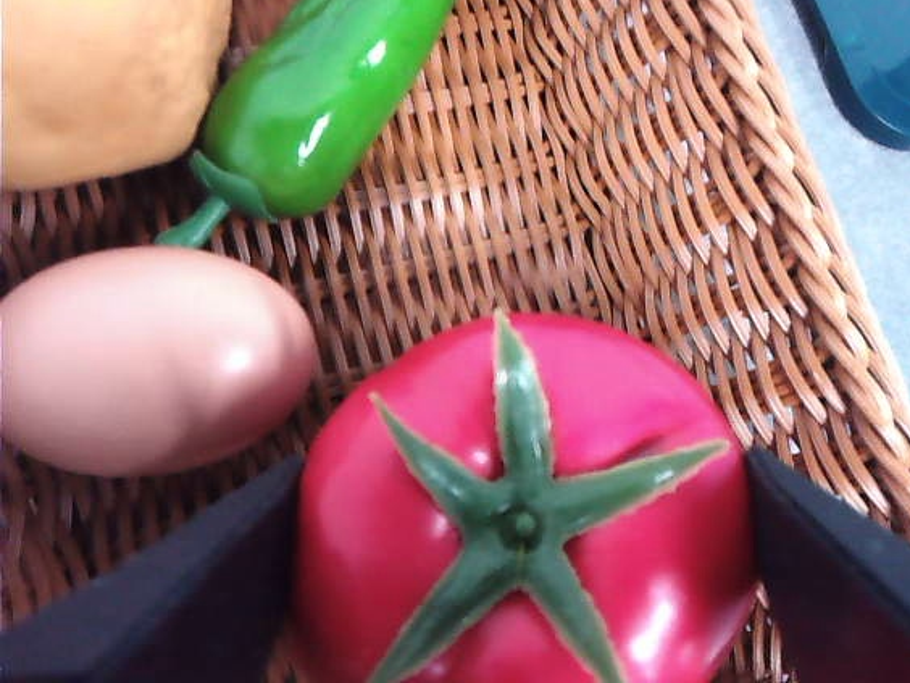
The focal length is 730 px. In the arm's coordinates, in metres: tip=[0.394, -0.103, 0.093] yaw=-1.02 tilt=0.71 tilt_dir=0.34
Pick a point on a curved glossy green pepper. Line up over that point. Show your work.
Curved glossy green pepper: at (296, 118)
Where the gripper would land: (534, 472)
Offset right in the image ≈ -0.047 m
Offset up in the image ≈ 0.076 m
Image right, in the arm's axes = (cos(yaw), sin(yaw)) = (cos(-1.02), sin(-1.02)) = (0.523, -0.852)
Image up, in the arm's axes = (-sin(yaw), cos(yaw)) = (0.852, 0.523)
Move = offset right × image right + offset up × image up = -0.047 × (0.523, -0.852) + 0.076 × (0.852, 0.523) = (0.040, 0.080) m
Goal = tip + move = (0.394, -0.103) + (0.040, 0.080) = (0.434, -0.023) m
Length of the move = √(0.040² + 0.080²) = 0.089 m
Lined up already (within 0.02 m)? 0.089 ≥ 0.02, so no
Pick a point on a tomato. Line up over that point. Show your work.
Tomato: at (665, 569)
Where the gripper would land: (534, 472)
Offset right in the image ≈ 0.014 m
Offset up in the image ≈ -0.015 m
Image right, in the arm's axes = (cos(yaw), sin(yaw)) = (cos(-1.02), sin(-1.02)) = (0.523, -0.852)
Image up, in the arm's axes = (-sin(yaw), cos(yaw)) = (0.852, 0.523)
Move = offset right × image right + offset up × image up = 0.014 × (0.523, -0.852) + (-0.015) × (0.852, 0.523) = (-0.005, -0.020) m
Goal = tip + move = (0.394, -0.103) + (-0.005, -0.020) = (0.389, -0.123) m
Length of the move = √((-0.005)² + (-0.020)²) = 0.021 m
Lined up already (within 0.02 m)? 0.021 ≥ 0.02, so no
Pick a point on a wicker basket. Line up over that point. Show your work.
Wicker basket: at (592, 154)
Where the gripper would land: (534, 472)
Offset right in the image ≈ 0.025 m
Offset up in the image ≈ 0.088 m
Image right, in the arm's axes = (cos(yaw), sin(yaw)) = (cos(-1.02), sin(-1.02)) = (0.523, -0.852)
Image up, in the arm's axes = (-sin(yaw), cos(yaw)) = (0.852, 0.523)
Move = offset right × image right + offset up × image up = 0.025 × (0.523, -0.852) + 0.088 × (0.852, 0.523) = (0.088, 0.025) m
Goal = tip + move = (0.394, -0.103) + (0.088, 0.025) = (0.482, -0.078) m
Length of the move = √(0.088² + 0.025²) = 0.091 m
Lined up already (within 0.02 m)? 0.091 ≥ 0.02, so no
